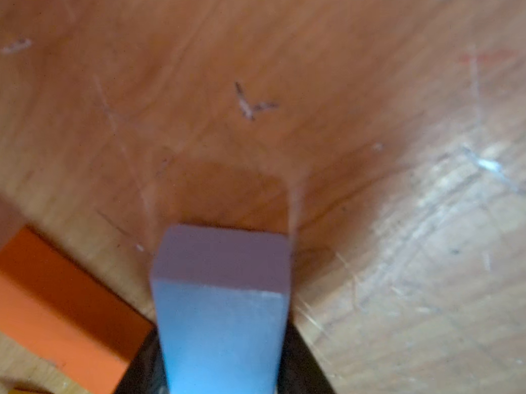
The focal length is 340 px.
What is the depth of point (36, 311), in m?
0.096
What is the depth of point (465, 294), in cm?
7.5
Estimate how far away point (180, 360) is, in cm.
8.3
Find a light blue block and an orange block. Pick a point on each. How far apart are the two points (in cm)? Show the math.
Light blue block: at (222, 273), depth ≈ 7.2 cm
Orange block: at (34, 293), depth ≈ 9.4 cm
Gap across the image ≈ 5.4 cm
Depth gap = 9.4 − 7.2 = 2.2 cm
Distance = √(gap across the image² + depth gap²) = √(5.4² + 2.2²) = 5.8 cm
